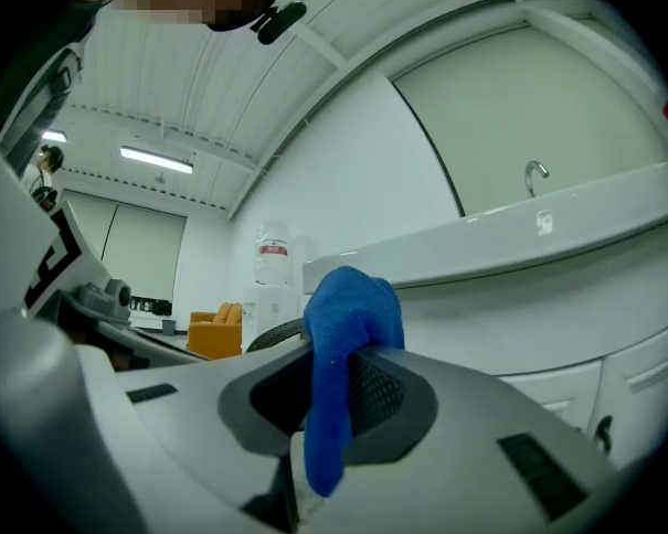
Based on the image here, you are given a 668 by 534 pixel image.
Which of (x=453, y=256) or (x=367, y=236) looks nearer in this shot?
(x=453, y=256)

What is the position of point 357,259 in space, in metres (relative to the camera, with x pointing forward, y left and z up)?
(0.188, -0.026, 0.008)

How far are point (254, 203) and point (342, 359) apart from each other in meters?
3.011

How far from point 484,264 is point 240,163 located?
9.741 feet

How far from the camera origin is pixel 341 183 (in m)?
1.064

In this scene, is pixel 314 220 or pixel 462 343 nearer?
pixel 462 343

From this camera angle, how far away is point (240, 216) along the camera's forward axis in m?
3.164

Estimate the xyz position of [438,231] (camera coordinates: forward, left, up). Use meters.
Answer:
(0.132, -0.093, 0.031)

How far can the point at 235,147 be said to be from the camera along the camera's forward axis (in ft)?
6.384

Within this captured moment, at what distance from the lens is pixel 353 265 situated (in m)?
0.189

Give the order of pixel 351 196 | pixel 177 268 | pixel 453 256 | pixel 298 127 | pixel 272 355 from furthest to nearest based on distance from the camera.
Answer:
pixel 177 268 > pixel 298 127 > pixel 351 196 > pixel 453 256 > pixel 272 355

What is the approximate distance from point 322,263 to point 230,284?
350.5cm

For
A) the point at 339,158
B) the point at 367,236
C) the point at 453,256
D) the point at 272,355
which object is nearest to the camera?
the point at 272,355

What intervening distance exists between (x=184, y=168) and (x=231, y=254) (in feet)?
6.569

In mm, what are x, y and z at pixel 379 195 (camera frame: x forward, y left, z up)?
(841, -247, 385)

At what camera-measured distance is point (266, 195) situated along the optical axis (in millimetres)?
2120

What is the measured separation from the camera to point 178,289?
2633 millimetres

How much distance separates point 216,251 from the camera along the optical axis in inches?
130.34

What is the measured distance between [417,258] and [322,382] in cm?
12.4

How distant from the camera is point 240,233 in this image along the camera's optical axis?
9.708 ft

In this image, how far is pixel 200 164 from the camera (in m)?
2.112

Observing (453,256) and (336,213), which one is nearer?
(453,256)

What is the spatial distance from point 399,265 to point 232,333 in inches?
63.10
